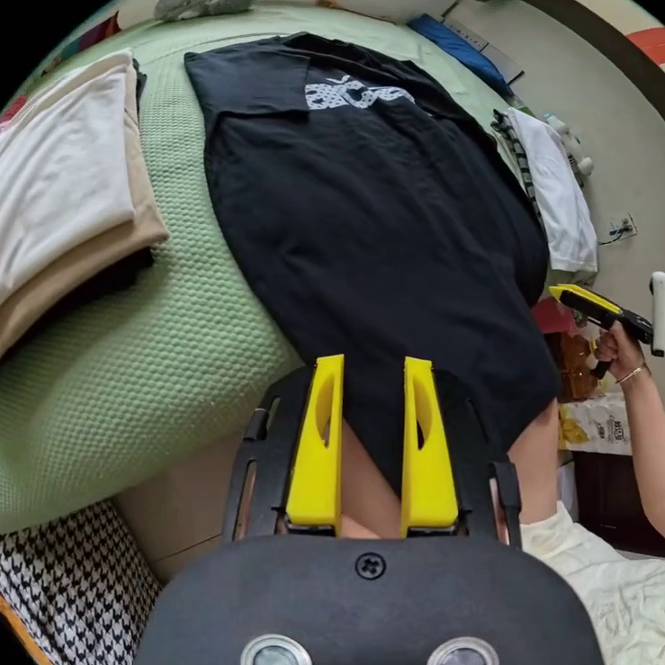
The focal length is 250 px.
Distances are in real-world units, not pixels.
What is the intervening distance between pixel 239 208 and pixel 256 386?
0.572ft

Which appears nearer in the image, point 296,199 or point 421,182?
point 296,199

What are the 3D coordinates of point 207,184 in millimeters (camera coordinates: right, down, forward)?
(-138, -162, 237)

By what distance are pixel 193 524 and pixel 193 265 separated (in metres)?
0.732

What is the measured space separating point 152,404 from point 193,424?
44 mm

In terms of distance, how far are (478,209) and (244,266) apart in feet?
1.141

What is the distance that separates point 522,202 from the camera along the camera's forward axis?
38.1cm

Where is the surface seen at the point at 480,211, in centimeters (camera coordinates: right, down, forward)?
(22.2, -20.0, 33.4)

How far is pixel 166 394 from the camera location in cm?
20.0

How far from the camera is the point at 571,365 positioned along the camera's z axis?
2.985 feet

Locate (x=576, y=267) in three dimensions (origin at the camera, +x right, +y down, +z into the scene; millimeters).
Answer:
(552, -182, 405)

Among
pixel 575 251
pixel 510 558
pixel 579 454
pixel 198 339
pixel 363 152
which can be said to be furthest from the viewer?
pixel 579 454

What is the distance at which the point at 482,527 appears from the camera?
0.046 metres

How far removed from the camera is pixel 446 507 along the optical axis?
0.054 m

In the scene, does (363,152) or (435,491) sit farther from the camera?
(363,152)

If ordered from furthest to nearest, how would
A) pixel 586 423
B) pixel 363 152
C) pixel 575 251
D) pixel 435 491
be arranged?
pixel 586 423 > pixel 575 251 > pixel 363 152 > pixel 435 491

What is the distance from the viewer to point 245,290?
232 mm

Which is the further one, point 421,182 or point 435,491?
point 421,182

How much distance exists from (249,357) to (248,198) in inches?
6.18

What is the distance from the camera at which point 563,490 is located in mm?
1014

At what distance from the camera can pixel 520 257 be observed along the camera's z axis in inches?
14.02

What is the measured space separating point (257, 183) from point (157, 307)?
154 mm

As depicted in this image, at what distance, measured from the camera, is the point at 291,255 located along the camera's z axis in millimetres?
231
